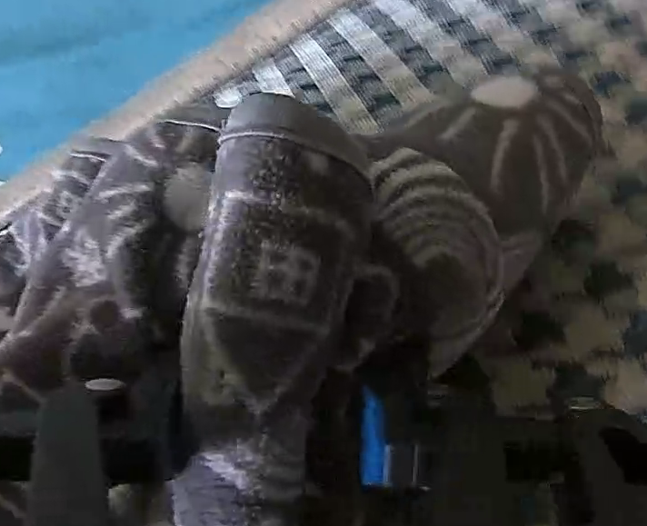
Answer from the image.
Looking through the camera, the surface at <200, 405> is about 10 centimeters away.
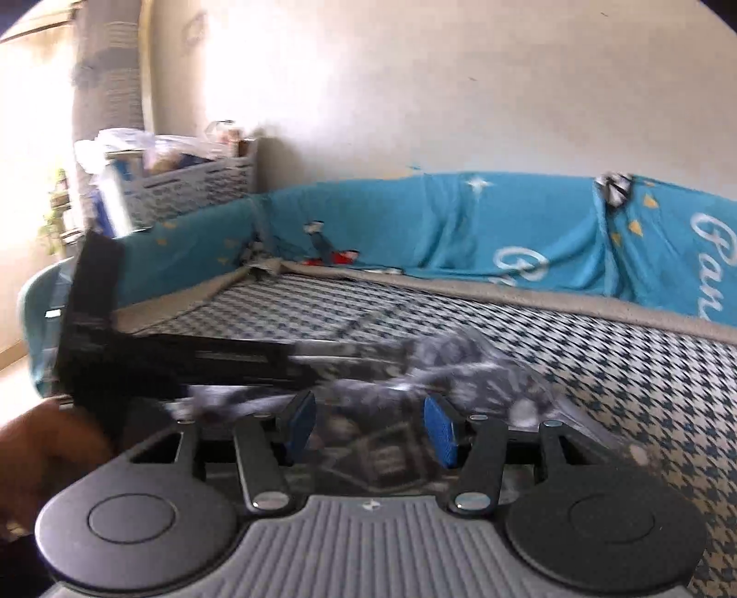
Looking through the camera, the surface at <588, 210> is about 37 centimeters away.
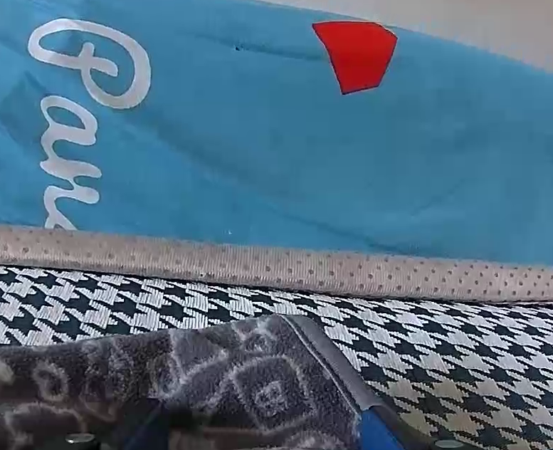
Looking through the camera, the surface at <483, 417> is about 23 centimeters away.
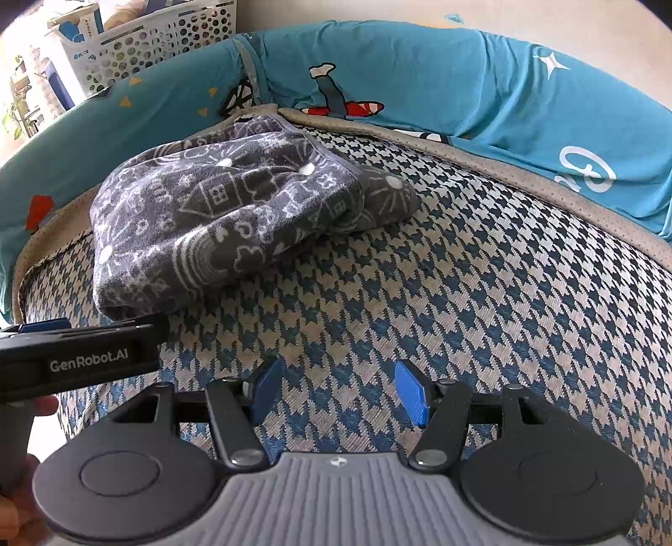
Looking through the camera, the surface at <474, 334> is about 21 centimeters away.
